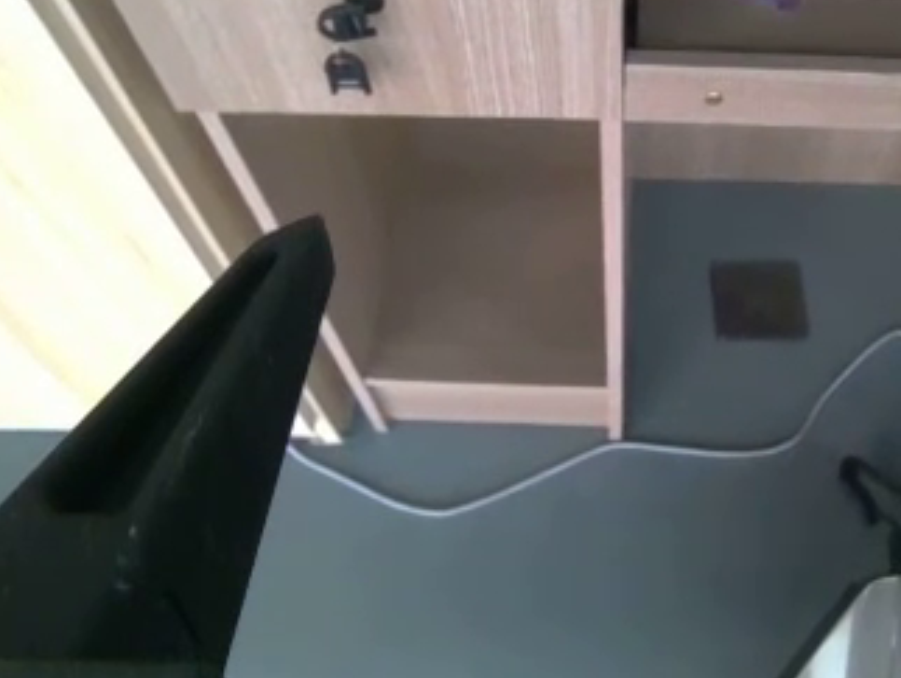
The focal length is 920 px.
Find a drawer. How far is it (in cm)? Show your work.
Pixel: (477, 51)
Opposite edges: (140, 46), (618, 54)
Size in pixels = sqrt((618 - 140)^2 + (54 - 46)^2) = 478 px
Physical size: about 29.0 cm
Depth = focal length * physical size / size in pixels = 920 * 29.0 / 478 = 55.8 cm
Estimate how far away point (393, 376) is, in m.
1.00
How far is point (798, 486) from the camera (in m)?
1.05
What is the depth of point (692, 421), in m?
1.09
